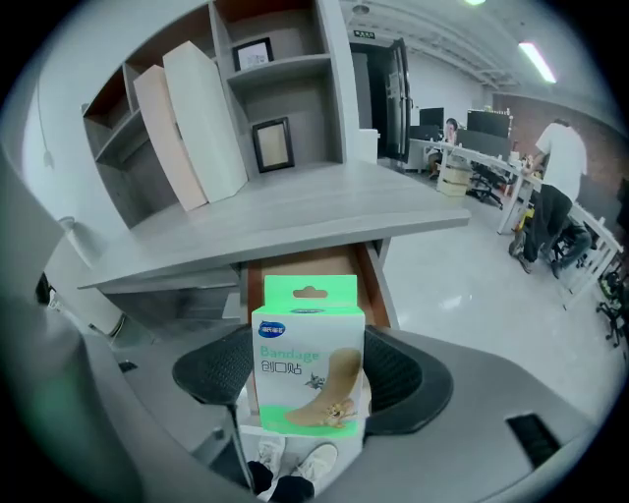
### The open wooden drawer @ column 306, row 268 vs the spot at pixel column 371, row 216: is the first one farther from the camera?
yes

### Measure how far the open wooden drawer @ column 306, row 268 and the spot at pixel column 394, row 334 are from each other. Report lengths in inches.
about 7.9 in

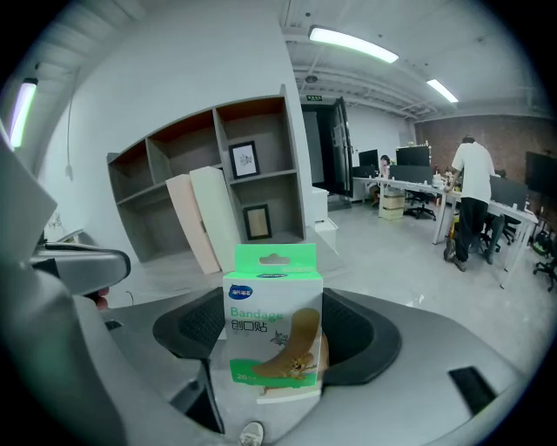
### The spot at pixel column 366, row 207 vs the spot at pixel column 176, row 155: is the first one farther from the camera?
yes

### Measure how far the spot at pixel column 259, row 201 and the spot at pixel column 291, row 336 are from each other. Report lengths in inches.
about 22.2 in

